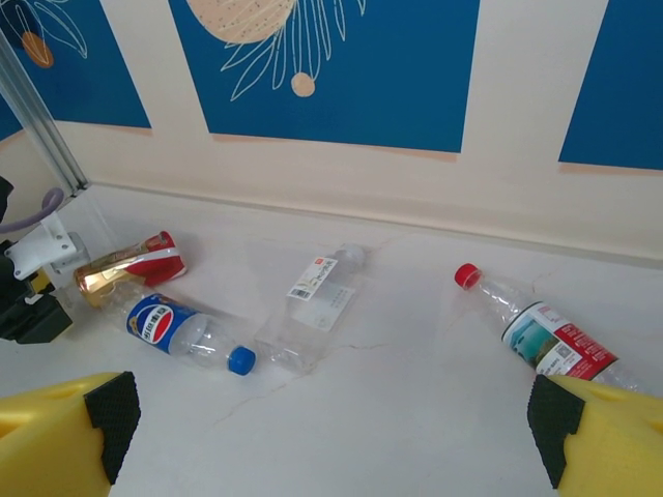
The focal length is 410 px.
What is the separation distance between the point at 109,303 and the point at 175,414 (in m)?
0.180

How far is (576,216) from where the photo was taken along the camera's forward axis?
0.573 m

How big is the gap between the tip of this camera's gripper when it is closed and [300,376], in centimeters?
40.2

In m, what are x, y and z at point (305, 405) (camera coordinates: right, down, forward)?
(-0.027, 0.174, 0.451)

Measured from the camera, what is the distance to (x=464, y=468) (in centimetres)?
38.7

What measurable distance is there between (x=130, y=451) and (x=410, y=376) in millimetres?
315

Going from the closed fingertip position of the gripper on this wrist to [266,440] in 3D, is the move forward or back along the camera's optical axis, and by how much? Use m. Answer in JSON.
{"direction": "forward", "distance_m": 0.332}

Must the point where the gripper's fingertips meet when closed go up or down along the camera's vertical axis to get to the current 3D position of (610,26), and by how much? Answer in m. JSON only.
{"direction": "up", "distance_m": 0.265}

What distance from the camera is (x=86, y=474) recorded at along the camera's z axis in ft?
0.250

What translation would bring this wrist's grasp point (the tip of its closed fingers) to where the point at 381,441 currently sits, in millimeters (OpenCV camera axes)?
(52, 163, 319)

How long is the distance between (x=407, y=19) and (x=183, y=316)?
1.462ft

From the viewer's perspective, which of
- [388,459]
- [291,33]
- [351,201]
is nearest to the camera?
[388,459]

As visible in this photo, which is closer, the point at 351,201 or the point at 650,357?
the point at 650,357

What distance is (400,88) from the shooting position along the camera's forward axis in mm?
537

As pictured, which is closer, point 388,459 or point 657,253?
point 388,459

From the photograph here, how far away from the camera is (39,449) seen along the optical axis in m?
0.065

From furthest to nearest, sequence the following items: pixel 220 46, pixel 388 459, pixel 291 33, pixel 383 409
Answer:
1. pixel 220 46
2. pixel 291 33
3. pixel 383 409
4. pixel 388 459

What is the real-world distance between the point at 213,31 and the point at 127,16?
0.480 ft

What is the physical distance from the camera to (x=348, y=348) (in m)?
0.499

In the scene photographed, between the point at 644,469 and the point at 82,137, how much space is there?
96.4cm

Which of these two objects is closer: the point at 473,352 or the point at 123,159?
the point at 473,352

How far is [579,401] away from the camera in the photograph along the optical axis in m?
0.077

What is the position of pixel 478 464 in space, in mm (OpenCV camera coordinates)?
(143, 208, 388)

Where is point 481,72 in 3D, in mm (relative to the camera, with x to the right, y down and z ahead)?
(184, -213, 490)

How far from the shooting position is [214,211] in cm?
74.1

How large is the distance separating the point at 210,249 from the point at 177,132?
0.744ft

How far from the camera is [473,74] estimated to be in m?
0.494
